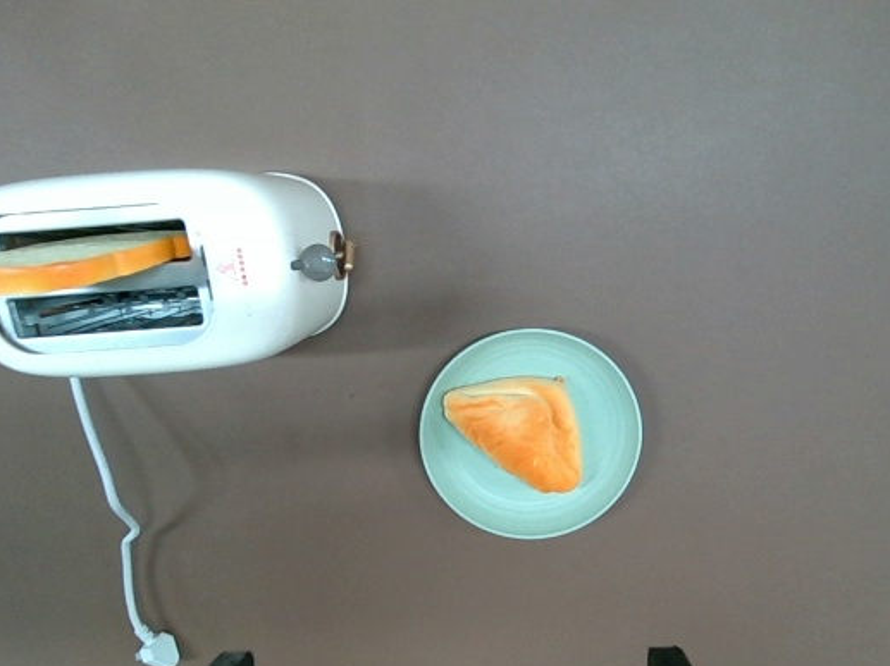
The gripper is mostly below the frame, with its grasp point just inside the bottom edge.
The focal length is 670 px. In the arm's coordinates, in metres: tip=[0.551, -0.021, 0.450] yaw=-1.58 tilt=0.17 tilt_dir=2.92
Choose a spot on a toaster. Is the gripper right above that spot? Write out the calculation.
Toaster: pixel (257, 284)
Where the gripper would land: (507, 327)
Error right in the picture ≈ -0.155 m
Error up in the picture ≈ 0.058 m
Picture right, in the arm's axes = (cos(yaw), sin(yaw)) = (cos(-1.58), sin(-1.58)) = (-0.009, -1.000)
Picture up, in the arm's axes = (-sin(yaw), cos(yaw)) = (1.000, -0.009)
Move = error right × picture right + error up × picture up = -0.155 × (-0.009, -1.000) + 0.058 × (1.000, -0.009) = (0.059, 0.154) m
New position = tip + move = (0.551, -0.021) + (0.059, 0.154) = (0.610, 0.133) m
Length of the move = √(0.059² + 0.154²) = 0.165 m
Lined up (within 0.02 m)? 0.165 ≥ 0.02, so no
